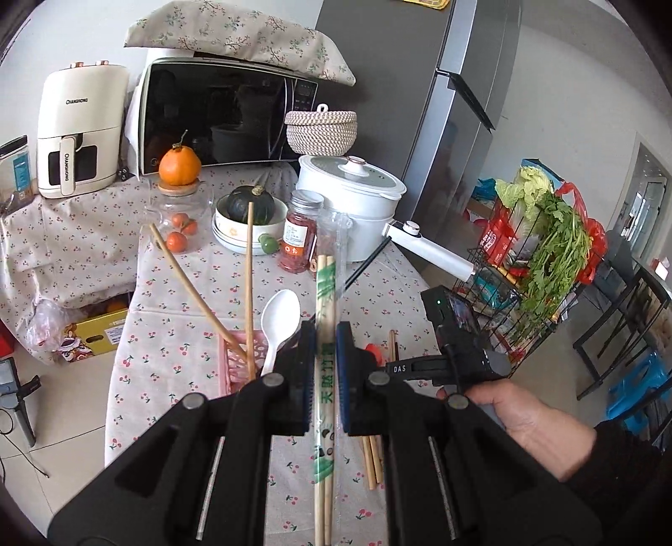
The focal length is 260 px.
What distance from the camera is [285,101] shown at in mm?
559

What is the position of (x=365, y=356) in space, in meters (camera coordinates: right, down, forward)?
(0.016, 0.037, 0.099)

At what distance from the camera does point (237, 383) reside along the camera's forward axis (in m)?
0.23

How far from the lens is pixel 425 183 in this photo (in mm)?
662

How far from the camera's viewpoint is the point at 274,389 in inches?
2.96

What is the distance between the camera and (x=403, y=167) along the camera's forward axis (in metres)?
0.69

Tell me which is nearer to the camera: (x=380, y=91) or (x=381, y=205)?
(x=381, y=205)

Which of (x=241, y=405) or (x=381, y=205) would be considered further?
(x=381, y=205)

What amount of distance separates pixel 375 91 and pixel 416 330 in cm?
68.7

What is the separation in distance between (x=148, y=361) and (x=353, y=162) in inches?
19.80

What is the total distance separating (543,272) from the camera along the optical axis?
328 mm

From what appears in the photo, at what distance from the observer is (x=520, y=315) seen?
446 millimetres

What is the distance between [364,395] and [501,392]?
0.19 meters

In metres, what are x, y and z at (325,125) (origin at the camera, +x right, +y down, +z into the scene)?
(0.001, -0.287, 0.482)

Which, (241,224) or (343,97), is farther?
(343,97)

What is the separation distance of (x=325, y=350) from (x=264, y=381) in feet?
0.14

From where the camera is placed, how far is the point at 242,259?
47.8cm

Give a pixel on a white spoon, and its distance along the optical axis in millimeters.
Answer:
(279, 319), 235 millimeters

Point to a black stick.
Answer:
[366, 265]
